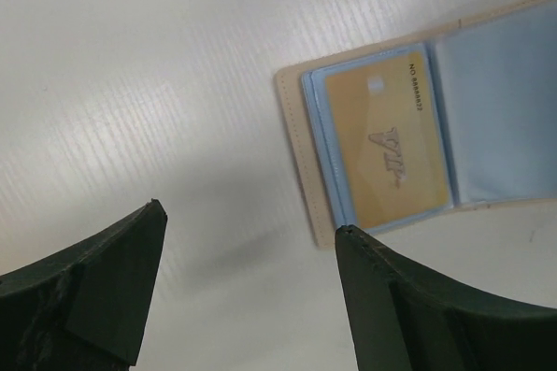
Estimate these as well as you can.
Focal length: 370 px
Horizontal direction the card holder located at (424, 124) must be moved in the image to align with the gripper: left.
Relative to the gold card, the gripper is on the left.
